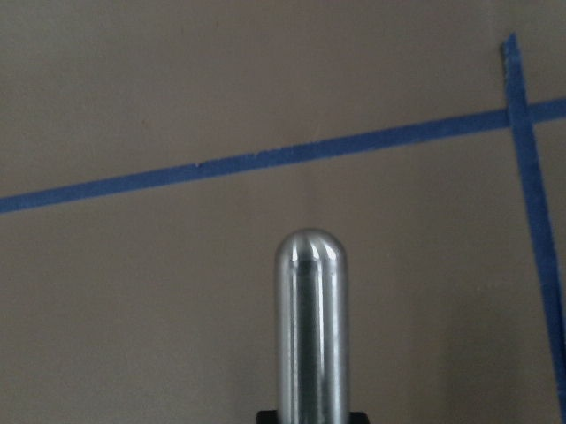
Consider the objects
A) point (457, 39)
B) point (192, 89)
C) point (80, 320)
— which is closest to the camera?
point (457, 39)

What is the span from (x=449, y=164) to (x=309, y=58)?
8.0 centimetres

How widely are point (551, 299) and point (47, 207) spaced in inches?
9.97

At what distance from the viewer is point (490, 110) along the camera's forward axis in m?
0.179

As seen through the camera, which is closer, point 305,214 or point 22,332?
point 305,214

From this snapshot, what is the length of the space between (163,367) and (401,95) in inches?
7.07

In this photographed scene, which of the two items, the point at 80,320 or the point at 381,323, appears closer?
the point at 381,323

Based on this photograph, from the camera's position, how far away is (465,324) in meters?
0.187

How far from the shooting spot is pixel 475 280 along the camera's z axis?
0.185 metres

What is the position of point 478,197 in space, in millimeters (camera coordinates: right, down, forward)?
(86, -8, 182)

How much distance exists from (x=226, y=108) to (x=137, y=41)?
0.189ft

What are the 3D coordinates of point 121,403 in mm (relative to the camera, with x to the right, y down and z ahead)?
(-88, 103, 223)

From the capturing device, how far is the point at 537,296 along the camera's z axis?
181 mm

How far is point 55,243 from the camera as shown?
22.4cm

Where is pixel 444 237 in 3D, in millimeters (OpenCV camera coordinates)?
(73, 10, 186)

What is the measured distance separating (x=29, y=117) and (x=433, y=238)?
0.216 m

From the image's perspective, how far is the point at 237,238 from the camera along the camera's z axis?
8.00 inches

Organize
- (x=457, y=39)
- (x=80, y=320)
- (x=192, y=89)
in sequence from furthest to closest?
1. (x=80, y=320)
2. (x=192, y=89)
3. (x=457, y=39)

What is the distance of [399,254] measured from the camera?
0.621 feet

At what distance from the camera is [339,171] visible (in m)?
0.192

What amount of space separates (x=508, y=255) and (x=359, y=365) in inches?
3.33

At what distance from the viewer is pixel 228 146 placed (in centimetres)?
20.1

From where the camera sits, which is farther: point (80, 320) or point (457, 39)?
point (80, 320)
